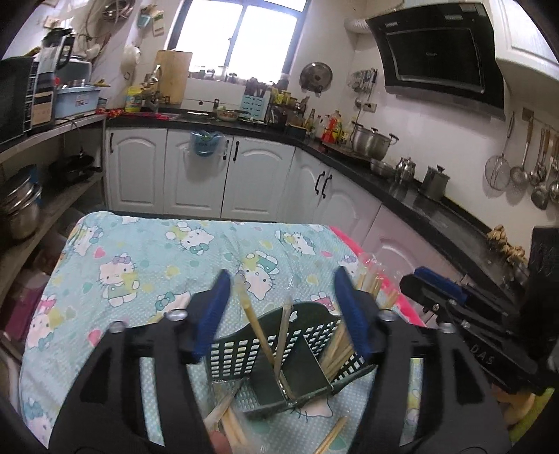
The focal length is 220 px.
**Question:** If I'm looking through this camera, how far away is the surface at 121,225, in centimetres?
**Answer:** 42.3 cm

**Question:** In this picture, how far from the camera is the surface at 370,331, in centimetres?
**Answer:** 7.2 cm

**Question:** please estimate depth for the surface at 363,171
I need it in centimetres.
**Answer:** 86.7 cm

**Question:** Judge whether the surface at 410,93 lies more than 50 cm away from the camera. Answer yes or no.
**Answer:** yes

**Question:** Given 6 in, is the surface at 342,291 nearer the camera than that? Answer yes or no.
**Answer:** yes

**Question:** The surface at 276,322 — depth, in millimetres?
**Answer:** 183 mm

